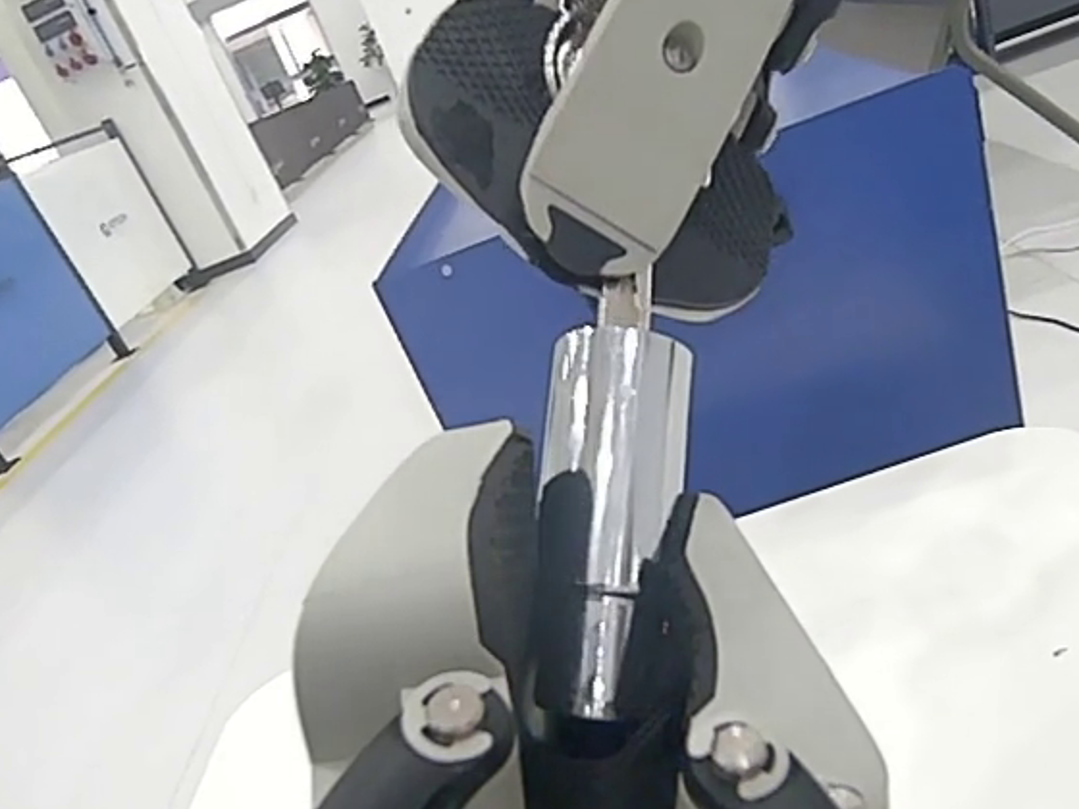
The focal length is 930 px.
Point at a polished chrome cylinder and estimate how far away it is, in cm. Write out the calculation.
Location: (621, 388)
Opposite edges: (543, 498), (671, 508)
Size in the image = √((671 − 543)² + (508 − 498)²) = 128 px
Physical size ≈ 1.7 cm
Depth = focal length × physical size / size in the image = 930 × 1.7 / 128 = 12.4 cm
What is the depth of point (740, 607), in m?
0.11
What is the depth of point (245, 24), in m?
6.69
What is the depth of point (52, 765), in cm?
182.9
